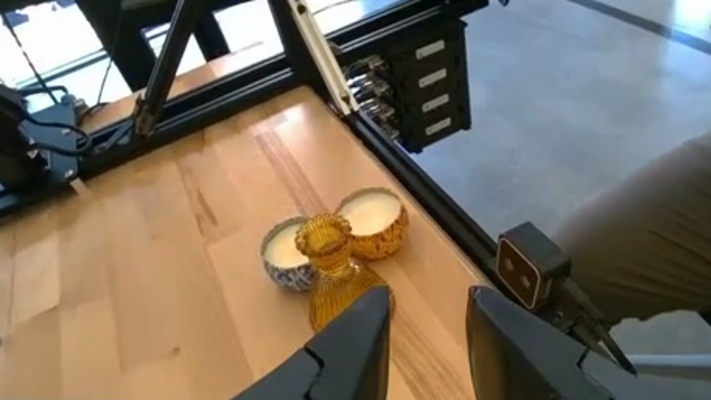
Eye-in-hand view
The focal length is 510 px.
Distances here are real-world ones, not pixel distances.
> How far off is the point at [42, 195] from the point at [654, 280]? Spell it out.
Seventy-six centimetres.
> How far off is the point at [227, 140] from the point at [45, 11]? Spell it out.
Fifty centimetres.
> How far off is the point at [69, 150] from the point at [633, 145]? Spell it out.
One hundred sixty-three centimetres.
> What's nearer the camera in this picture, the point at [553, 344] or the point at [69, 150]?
The point at [553, 344].
